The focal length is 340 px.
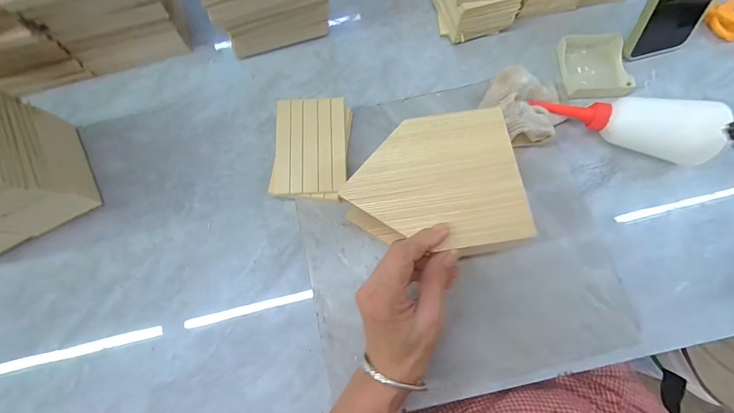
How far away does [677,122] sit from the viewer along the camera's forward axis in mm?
327

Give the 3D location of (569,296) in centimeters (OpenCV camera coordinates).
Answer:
(19.9, 8.8, 33.2)

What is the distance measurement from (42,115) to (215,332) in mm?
293

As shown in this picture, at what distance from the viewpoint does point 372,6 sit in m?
0.441

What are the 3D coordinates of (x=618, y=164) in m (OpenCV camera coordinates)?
(0.283, -0.047, 0.378)

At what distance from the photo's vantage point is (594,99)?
38.8 cm

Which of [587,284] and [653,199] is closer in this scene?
[587,284]

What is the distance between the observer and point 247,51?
1.337ft

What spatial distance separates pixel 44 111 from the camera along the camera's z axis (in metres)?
0.365

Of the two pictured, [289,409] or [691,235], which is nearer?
[289,409]

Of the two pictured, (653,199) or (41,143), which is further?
(653,199)

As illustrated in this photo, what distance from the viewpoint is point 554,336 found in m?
0.324

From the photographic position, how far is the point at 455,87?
1.336 feet

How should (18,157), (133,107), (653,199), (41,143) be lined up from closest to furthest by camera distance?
(18,157) < (41,143) < (653,199) < (133,107)

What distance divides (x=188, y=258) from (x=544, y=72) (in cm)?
46.5

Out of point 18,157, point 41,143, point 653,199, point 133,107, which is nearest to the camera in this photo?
point 18,157

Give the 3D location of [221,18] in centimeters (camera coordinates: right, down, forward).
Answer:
(-15.3, -19.7, 35.6)

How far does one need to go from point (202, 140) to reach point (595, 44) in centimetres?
48.5

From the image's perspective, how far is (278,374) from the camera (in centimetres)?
32.7

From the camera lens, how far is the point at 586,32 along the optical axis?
1.392ft

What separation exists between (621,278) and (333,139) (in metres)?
0.328

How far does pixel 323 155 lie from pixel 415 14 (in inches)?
9.31

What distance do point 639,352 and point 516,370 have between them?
0.403 ft
